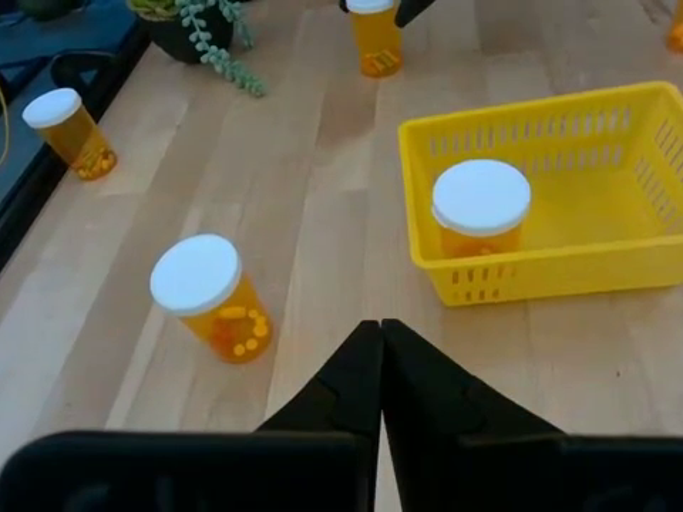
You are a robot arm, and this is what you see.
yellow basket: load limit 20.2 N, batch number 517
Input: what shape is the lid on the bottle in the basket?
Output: It's round, like a flat disc.
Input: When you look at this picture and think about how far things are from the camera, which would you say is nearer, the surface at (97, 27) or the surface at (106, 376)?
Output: The surface at (106, 376)
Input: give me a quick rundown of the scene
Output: A wooden tabletop holds several orange pill bottles, most with white lids visible, and one of them is in a yellow plastic basket. A trailing plant in a dark pot sits near the top left. Black gripper fingers reach in from the bottom of the view.
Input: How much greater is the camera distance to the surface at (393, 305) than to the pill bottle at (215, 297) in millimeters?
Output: About 55 millimetres
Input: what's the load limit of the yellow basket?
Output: 20.2 N
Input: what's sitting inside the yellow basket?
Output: An orange bottle with a white lid is in the yellow basket.
